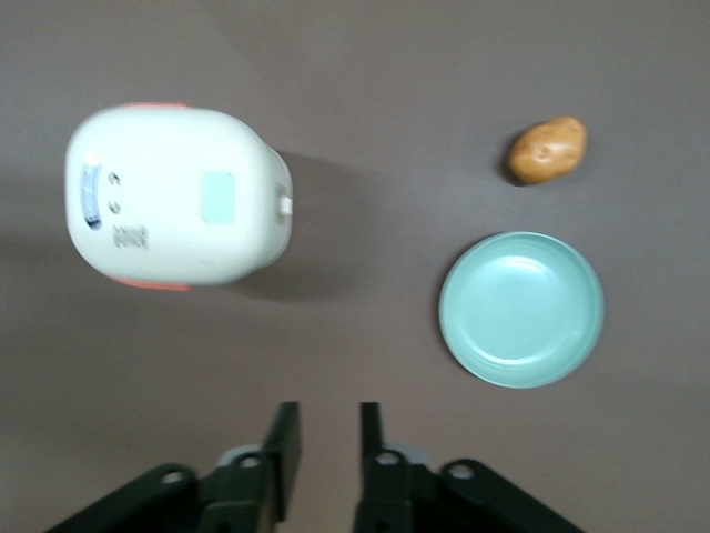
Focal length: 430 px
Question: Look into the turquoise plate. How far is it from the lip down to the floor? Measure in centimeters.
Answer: 1.4 cm

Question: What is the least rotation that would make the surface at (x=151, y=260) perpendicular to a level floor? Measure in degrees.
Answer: 68 degrees

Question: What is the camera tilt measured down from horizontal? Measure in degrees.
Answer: 85 degrees

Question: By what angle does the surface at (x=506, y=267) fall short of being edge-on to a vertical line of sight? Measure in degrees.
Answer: 88 degrees

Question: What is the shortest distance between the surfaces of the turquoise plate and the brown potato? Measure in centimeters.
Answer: 5.9 cm

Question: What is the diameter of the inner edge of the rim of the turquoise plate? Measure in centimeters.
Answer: 18.8 cm

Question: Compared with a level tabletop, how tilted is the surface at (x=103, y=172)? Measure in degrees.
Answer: 1 degree

